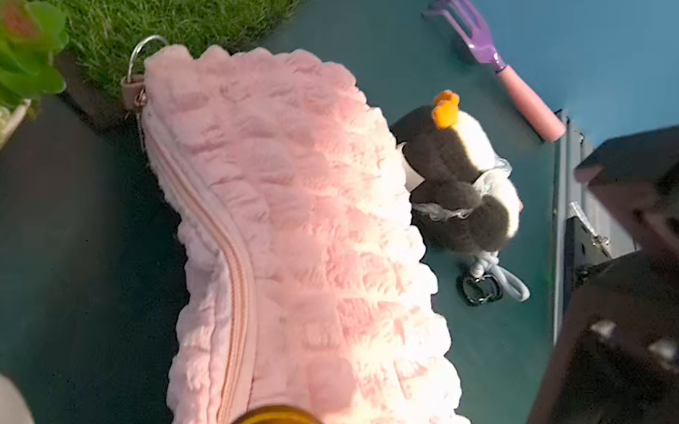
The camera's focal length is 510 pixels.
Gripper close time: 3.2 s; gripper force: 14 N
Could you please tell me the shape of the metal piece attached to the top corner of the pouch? A rounded ring
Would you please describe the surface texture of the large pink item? It has a soft, puffy texture with rows of raised bumps.
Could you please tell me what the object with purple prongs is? It is a small hand fork, like a gardening tool.
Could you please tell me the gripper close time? 3.2 s
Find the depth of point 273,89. Close to 244 mm.
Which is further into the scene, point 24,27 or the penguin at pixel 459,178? The penguin at pixel 459,178 lies farther out.
